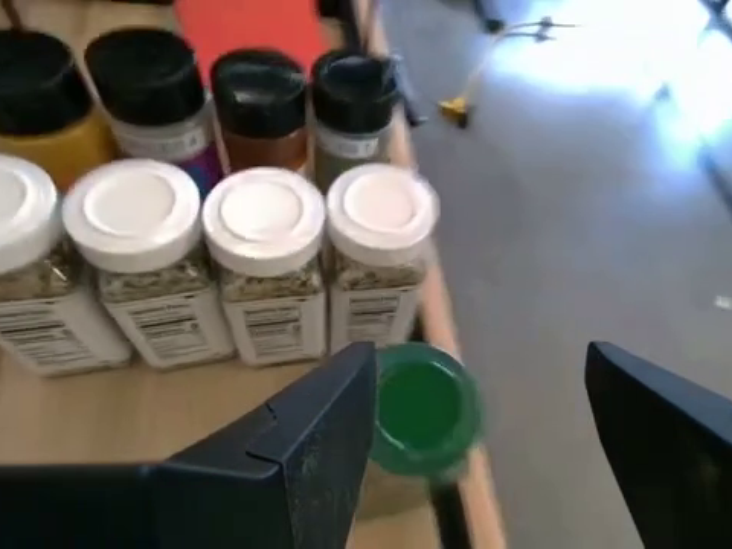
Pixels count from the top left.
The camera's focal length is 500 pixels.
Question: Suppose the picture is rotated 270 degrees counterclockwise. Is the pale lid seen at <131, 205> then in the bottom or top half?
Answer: top

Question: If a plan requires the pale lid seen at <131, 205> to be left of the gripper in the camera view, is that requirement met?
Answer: yes

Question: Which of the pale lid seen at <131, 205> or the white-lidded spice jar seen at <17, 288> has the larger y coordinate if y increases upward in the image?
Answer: the pale lid

